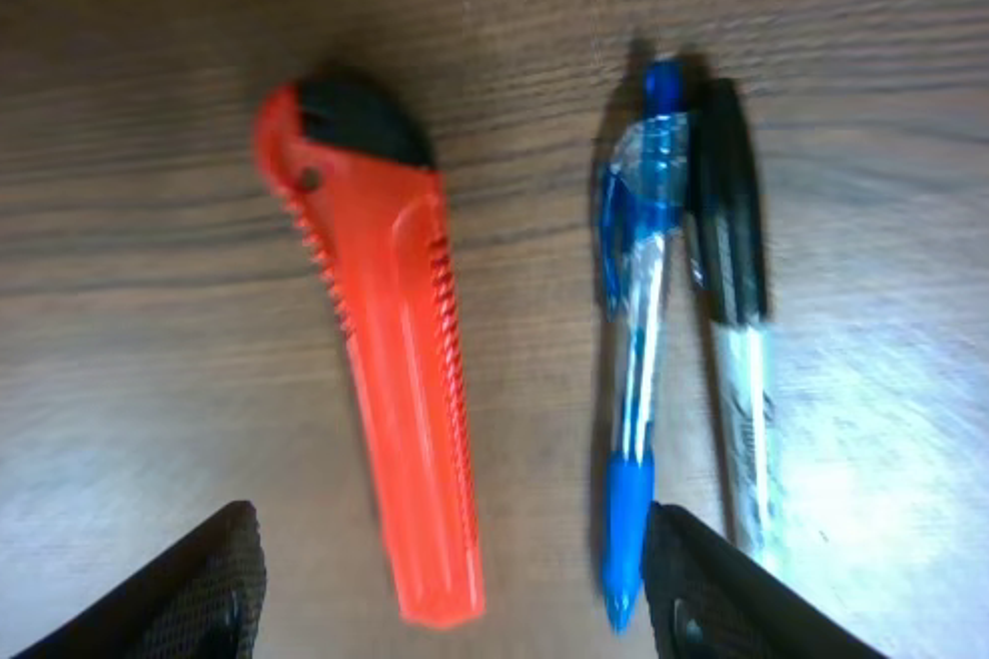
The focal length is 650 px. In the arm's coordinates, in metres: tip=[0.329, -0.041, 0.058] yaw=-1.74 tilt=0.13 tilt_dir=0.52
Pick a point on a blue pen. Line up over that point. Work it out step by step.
Blue pen: at (647, 171)
Where the gripper would land: (481, 348)
Error right in the picture ≈ 0.035 m
Error up in the picture ≈ 0.046 m
Picture right, in the arm's axes = (cos(yaw), sin(yaw)) = (cos(-1.74), sin(-1.74)) = (-0.168, -0.986)
Picture up, in the arm's axes = (-sin(yaw), cos(yaw)) = (0.986, -0.168)
Move = error right · picture right + error up · picture up = 0.035 · (-0.168, -0.986) + 0.046 · (0.986, -0.168) = (0.039, -0.042) m
Target = tip + move = (0.329, -0.041) + (0.039, -0.042) = (0.368, -0.083) m
Length of the move = √(0.039² + (-0.042)²) = 0.057 m
Already lined up (within 0.02 m)? 0.057 ≥ 0.02, so no
